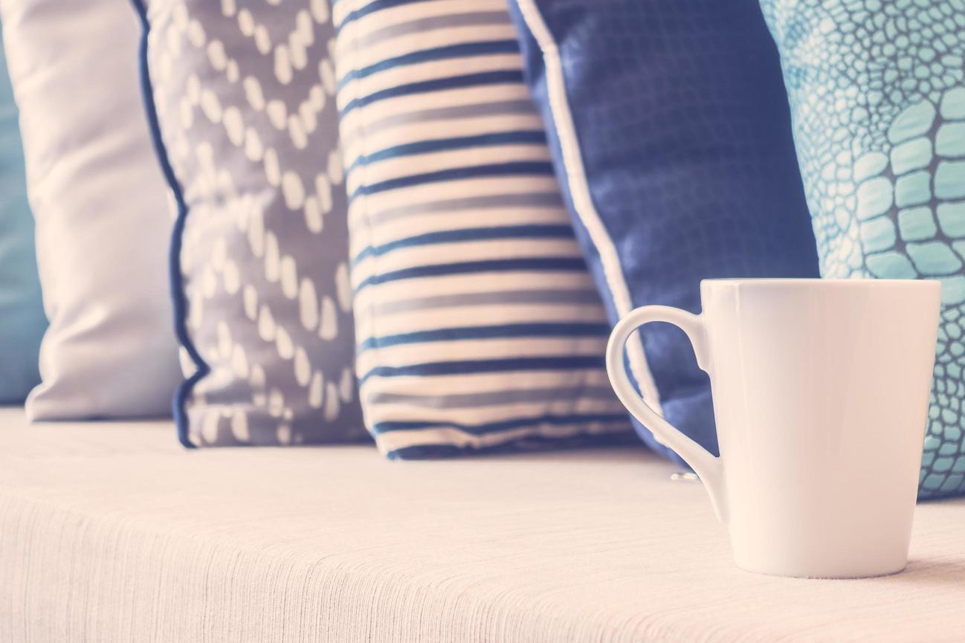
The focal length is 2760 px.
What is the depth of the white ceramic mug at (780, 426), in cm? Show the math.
Opposite edges: (606, 365), (934, 365)
Physical span ≈ 11.4 cm
Apparent span = 934 − 606 = 328 px
Distance = focal length × physical span / apparent span = 2760 × 11.4 / 328 = 95.9 cm
